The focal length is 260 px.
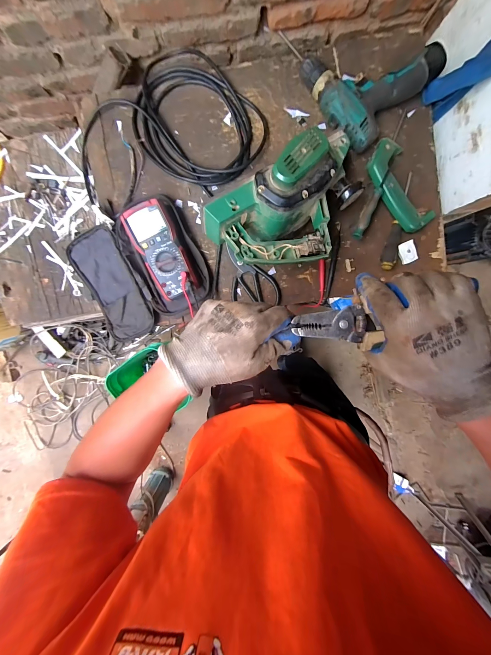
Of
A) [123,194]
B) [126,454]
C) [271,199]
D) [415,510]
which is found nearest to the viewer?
[126,454]

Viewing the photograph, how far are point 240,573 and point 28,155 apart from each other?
693mm

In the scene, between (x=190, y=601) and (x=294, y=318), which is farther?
(x=294, y=318)

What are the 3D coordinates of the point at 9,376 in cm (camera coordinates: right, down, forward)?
(-119.6, 24.8, 131.5)

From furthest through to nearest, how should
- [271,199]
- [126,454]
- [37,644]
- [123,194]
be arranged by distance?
[123,194], [271,199], [126,454], [37,644]

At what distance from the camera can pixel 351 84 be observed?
433 mm

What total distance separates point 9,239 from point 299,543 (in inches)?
26.24

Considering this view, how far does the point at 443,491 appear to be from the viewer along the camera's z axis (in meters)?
1.09

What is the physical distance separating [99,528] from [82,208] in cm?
52.2

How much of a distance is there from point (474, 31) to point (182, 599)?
0.79m

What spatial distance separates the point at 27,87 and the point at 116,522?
874mm

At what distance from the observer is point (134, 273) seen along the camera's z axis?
497 mm

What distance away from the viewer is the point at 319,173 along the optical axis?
14.85 inches

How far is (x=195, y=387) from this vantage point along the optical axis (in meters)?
0.23

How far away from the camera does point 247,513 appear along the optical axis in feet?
0.82

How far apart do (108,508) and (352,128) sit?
62.9 centimetres

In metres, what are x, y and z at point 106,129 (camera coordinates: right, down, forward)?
(-0.252, -0.360, 0.471)

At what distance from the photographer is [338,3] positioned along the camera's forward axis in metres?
0.52

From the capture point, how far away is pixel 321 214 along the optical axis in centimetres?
41.5

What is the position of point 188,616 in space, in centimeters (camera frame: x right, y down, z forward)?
(-3.7, 18.8, 16.9)

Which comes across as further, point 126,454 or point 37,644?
point 126,454

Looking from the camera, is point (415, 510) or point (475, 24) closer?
point (475, 24)

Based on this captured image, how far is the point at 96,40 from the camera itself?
0.52 meters
